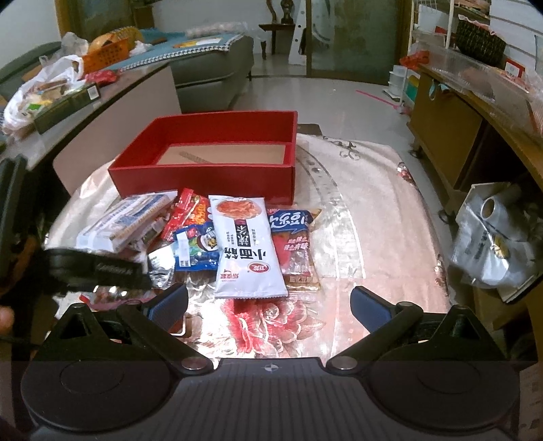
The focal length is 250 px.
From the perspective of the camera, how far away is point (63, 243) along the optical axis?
32.3cm

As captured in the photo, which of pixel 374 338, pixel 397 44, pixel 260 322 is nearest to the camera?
pixel 374 338

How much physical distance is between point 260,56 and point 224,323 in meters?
2.81

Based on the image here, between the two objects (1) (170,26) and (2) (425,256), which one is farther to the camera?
(1) (170,26)

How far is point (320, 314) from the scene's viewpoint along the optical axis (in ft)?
0.84

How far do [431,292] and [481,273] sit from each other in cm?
27.0

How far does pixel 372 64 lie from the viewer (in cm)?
150.6

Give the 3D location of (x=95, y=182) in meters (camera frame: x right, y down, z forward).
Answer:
(-0.352, -0.095, 0.413)

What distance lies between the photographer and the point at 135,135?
0.59 m

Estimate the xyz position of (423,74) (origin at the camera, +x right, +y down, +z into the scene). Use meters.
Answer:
(0.547, -0.556, 0.657)

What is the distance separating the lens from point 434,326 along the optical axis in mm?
71

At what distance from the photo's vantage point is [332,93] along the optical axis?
1.40 metres

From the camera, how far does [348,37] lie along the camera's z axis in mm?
1399

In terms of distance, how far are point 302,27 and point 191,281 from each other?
230.9 cm

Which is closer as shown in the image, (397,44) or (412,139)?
(412,139)

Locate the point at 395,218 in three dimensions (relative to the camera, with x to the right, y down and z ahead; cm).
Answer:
(18.0, -1.6, 33.4)

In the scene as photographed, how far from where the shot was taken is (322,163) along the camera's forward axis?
42.4 centimetres

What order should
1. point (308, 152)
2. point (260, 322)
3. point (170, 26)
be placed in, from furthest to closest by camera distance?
point (170, 26), point (308, 152), point (260, 322)

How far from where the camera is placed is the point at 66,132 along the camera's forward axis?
1.147 ft

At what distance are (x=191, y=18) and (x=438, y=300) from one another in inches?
137.05

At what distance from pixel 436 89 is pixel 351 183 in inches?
22.69

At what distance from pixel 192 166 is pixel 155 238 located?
10.5cm

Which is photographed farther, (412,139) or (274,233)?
(412,139)
